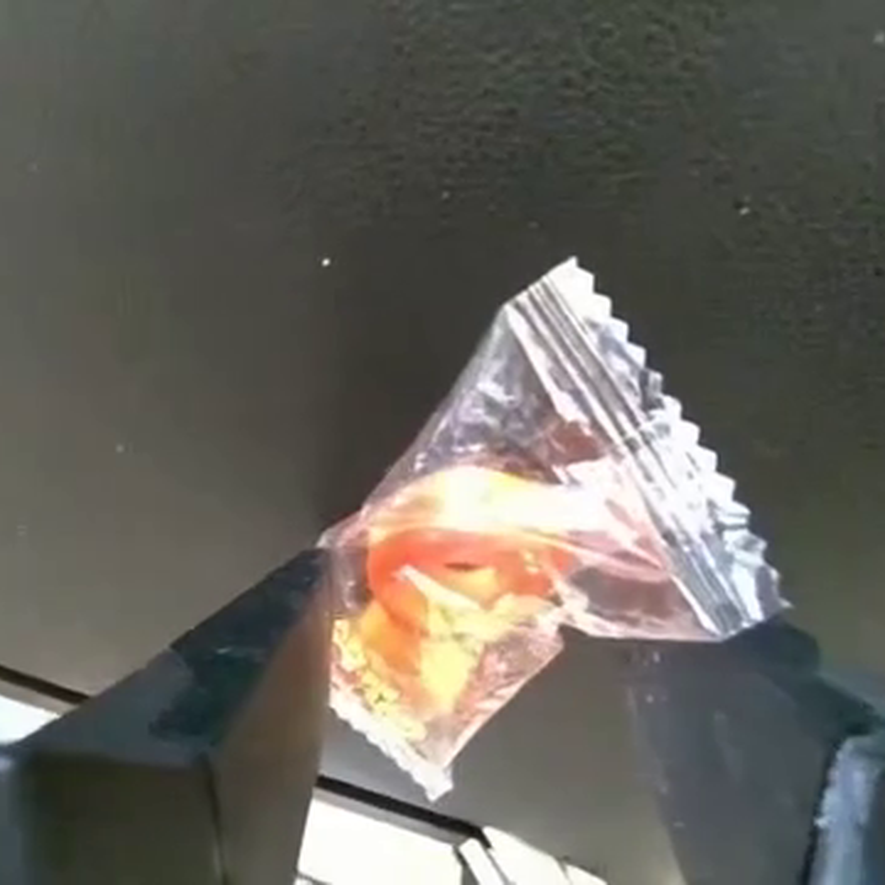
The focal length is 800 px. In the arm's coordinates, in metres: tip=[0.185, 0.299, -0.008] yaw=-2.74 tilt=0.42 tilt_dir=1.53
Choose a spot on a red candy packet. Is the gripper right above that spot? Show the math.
Red candy packet: at (551, 517)
Where the gripper would land: (484, 578)
Error right in the image ≈ 0.008 m
Error up in the image ≈ 0.026 m
Image right, in the arm's axes = (cos(yaw), sin(yaw)) = (cos(-2.74), sin(-2.74)) = (-0.920, -0.391)
Image up, in the arm's axes = (-sin(yaw), cos(yaw)) = (0.391, -0.920)
Move = error right × image right + error up × image up = 0.008 × (-0.920, -0.391) + 0.026 × (0.391, -0.920) = (0.003, -0.027) m
New position = tip + move = (0.185, 0.299) + (0.003, -0.027) = (0.188, 0.272) m
Distance to move = √(0.003² + (-0.027)²) = 0.027 m
Lined up (within 0.02 m)? 0.027 ≥ 0.02, so no
